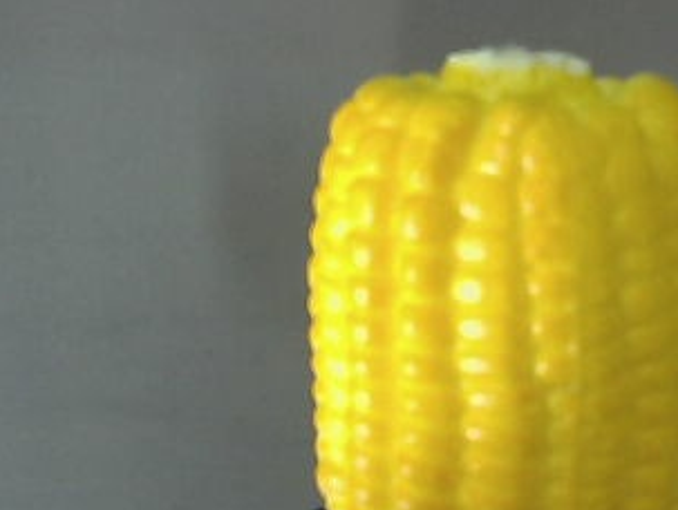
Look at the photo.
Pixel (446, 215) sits 0.113 m from the camera.
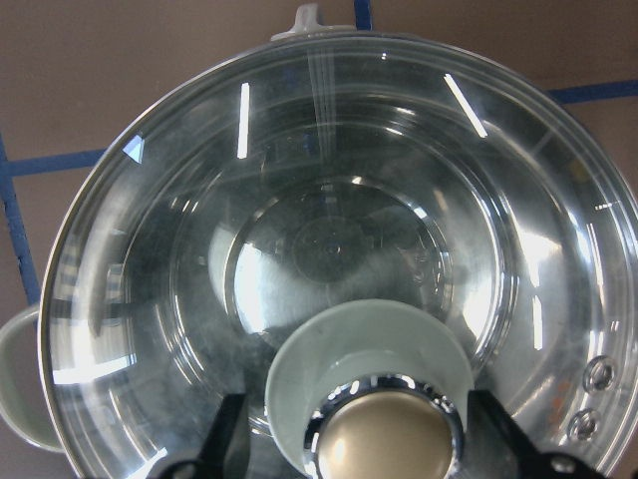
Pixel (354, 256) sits 0.279 m from the camera.
